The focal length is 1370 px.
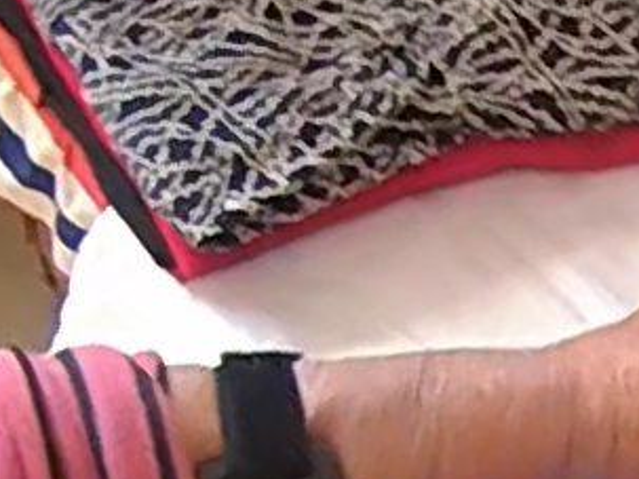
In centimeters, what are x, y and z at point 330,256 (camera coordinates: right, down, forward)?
(0.4, 0.8, 64.5)

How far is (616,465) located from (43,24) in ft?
1.372

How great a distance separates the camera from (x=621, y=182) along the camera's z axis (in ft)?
2.191

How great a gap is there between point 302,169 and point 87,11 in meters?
0.146

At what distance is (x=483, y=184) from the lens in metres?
0.658

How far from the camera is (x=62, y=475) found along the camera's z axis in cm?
32.6

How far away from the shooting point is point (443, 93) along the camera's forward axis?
0.636 meters

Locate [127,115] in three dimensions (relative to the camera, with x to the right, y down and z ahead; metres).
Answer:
(-0.089, -0.058, 0.632)

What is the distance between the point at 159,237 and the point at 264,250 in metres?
0.049

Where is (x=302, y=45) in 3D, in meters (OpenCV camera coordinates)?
(-0.008, -0.094, 0.666)

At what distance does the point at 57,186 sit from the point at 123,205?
0.081 metres

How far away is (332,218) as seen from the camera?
2.096ft

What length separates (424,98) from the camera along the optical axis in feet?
2.071

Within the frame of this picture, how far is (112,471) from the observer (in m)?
0.330

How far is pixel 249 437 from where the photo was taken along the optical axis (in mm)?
339

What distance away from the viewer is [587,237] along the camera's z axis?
2.164 ft

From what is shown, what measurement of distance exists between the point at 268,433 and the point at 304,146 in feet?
0.947

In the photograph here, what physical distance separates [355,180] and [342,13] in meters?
0.099
